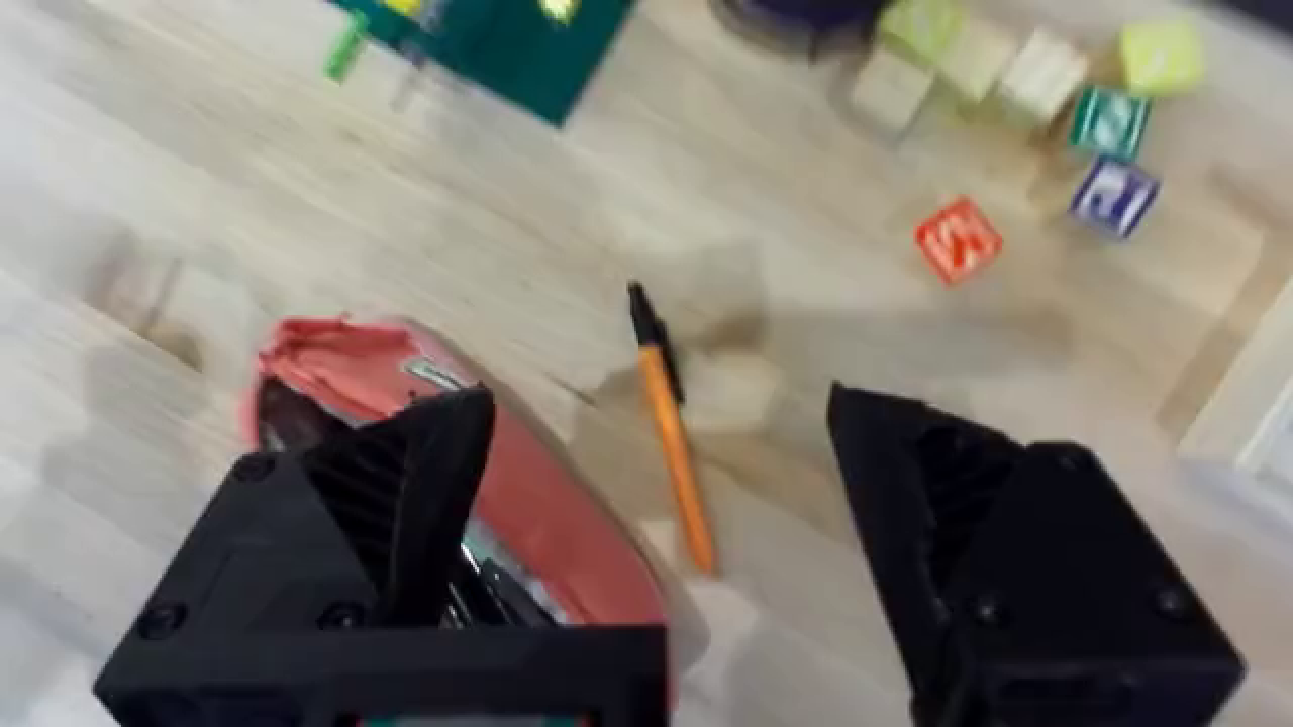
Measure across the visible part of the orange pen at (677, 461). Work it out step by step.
Actual size ≈ 14.2 cm
Opposite edges: (639, 283), (701, 572)
Size in the image = sqrt((701 - 639)^2 + (572 - 283)^2) = 296 px
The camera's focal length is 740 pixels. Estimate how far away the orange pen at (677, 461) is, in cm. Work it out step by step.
Depth = focal length * actual size / size in the image = 740 * 14.2 / 296 = 35.5 cm
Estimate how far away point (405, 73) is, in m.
0.380
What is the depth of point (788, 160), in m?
0.363
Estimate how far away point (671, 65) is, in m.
0.370
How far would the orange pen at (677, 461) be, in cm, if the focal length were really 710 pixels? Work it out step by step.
Depth = focal length * actual size / size in the image = 710 * 14.2 / 296 = 34.1 cm
